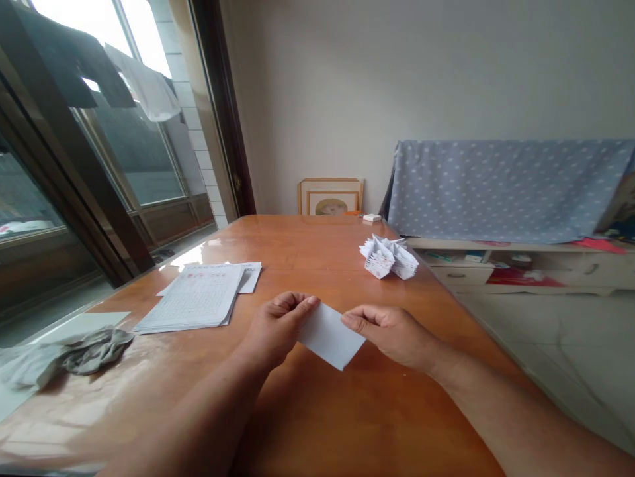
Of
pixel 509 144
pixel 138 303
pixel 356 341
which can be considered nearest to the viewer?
pixel 356 341

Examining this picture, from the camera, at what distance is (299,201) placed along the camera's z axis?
5.404ft

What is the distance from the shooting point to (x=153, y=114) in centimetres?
185.6

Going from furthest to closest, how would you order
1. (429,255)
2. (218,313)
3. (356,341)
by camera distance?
(429,255) → (218,313) → (356,341)

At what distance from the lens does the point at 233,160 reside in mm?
1299

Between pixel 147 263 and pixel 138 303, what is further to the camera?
pixel 147 263

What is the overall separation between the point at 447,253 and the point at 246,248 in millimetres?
1460

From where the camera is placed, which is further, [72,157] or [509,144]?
[509,144]

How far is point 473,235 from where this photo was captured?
155.8 cm

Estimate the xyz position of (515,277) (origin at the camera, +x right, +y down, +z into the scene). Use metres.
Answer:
(1.553, 0.409, 1.642)

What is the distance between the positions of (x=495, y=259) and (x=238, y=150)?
2.123 m

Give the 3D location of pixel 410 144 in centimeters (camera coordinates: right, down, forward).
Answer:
(51.7, -69.4, 120.9)

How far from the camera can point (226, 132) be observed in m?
1.210

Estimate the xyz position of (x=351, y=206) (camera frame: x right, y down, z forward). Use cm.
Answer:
(25.9, -32.7, 164.5)

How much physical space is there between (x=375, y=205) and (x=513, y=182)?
0.840 metres

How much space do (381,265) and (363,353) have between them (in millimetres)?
264

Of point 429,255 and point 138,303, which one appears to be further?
point 429,255

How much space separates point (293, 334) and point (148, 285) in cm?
48.8

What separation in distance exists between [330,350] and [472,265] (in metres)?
1.640

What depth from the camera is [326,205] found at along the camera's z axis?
5.460 ft

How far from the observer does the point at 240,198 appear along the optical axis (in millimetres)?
1435

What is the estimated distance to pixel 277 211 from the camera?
1669 mm

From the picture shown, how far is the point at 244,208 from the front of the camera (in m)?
1.489
